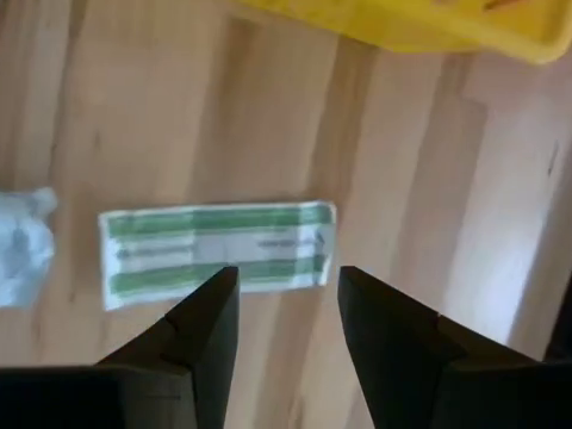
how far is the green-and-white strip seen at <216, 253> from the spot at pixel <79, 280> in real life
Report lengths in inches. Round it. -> 2 in
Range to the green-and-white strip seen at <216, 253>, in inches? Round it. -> 6 in
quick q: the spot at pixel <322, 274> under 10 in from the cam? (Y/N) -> Y
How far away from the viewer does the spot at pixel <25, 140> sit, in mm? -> 119 mm
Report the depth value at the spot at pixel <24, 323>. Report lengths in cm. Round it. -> 13 cm
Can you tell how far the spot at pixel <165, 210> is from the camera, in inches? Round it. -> 5 in
